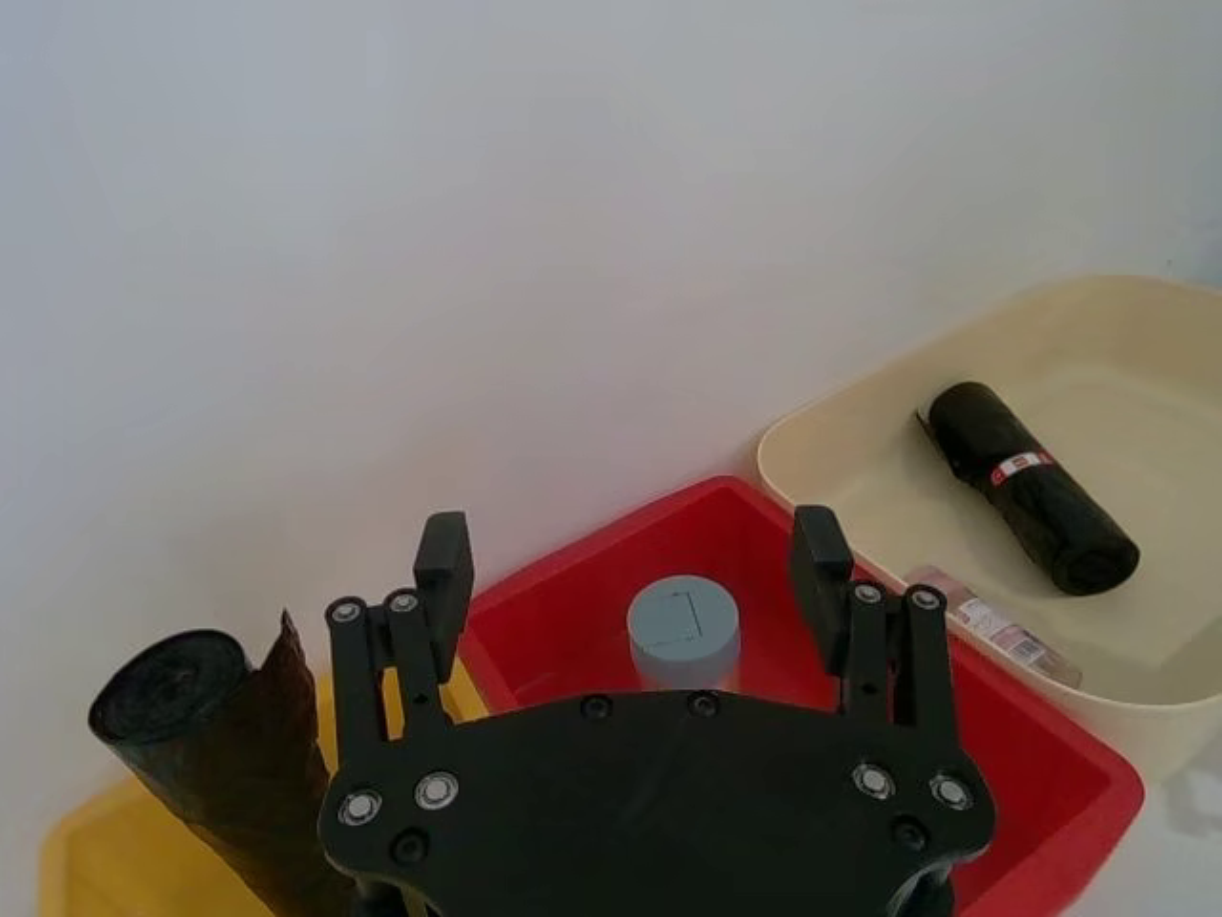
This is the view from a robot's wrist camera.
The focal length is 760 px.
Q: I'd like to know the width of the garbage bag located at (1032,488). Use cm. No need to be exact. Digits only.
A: 4
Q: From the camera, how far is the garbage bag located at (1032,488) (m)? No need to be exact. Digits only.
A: 0.43
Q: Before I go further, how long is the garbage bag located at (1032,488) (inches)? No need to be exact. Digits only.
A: 6
